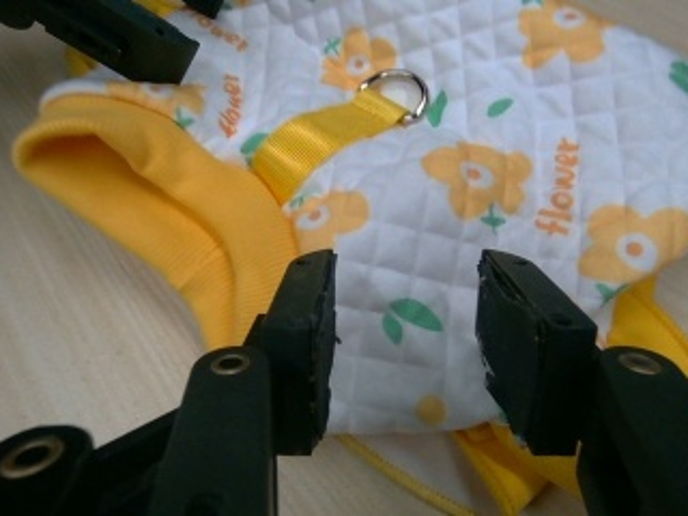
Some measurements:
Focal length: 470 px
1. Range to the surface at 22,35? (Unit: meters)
0.238 m, roughly.
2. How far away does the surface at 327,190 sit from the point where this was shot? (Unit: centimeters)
Maybe 11.9 cm.
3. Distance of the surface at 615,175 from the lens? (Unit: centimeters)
The surface at 615,175 sits about 10.6 cm away.
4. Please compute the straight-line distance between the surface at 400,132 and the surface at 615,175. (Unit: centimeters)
I'd say 5.9 cm.
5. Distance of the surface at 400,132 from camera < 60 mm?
No.
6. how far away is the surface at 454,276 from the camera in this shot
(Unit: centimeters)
Around 10.1 cm.
